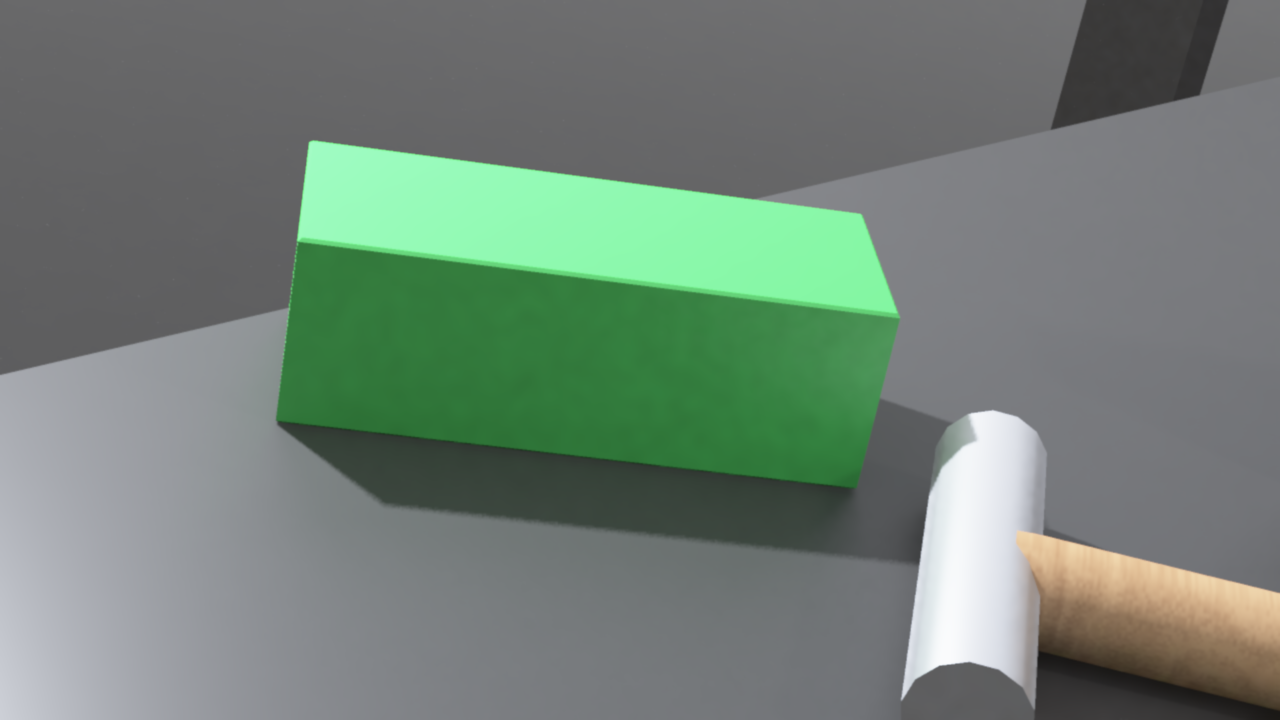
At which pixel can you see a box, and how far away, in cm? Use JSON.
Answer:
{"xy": [584, 318], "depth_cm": 55.0}

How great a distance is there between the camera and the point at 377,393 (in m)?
0.555

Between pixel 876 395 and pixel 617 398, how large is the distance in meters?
0.061

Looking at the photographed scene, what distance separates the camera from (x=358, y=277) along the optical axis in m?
0.541

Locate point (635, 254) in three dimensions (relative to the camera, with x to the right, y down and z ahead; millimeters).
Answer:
(-1, -25, 559)

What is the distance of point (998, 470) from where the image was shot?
54.4cm

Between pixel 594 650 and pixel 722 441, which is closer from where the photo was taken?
pixel 594 650

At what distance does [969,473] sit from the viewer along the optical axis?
54.3 centimetres

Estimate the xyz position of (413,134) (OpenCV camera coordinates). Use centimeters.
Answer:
(-24.3, -24.2, 257.3)

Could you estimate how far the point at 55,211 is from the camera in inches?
88.98

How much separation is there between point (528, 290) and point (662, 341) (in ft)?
0.111

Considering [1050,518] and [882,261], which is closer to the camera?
[1050,518]

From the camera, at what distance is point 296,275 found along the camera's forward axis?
0.539m

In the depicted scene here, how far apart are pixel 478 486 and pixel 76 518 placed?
92mm

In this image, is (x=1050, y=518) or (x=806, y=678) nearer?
(x=806, y=678)

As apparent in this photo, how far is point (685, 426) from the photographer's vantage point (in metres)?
0.566

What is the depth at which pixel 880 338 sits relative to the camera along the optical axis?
1.831 feet

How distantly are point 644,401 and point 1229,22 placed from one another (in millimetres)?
3061
